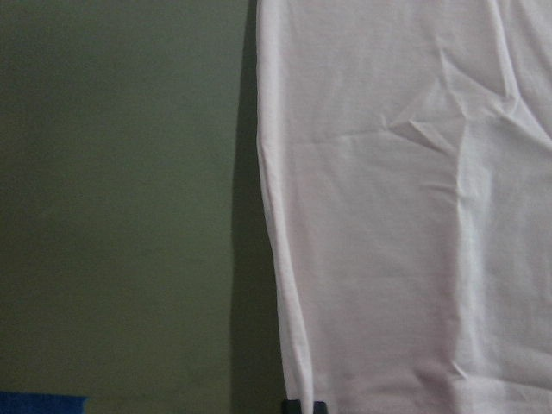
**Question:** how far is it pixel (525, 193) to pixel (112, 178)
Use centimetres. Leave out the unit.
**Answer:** 19.8

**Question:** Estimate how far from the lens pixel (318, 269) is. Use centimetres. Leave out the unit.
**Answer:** 18.4

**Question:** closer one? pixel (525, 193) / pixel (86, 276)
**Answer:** pixel (86, 276)

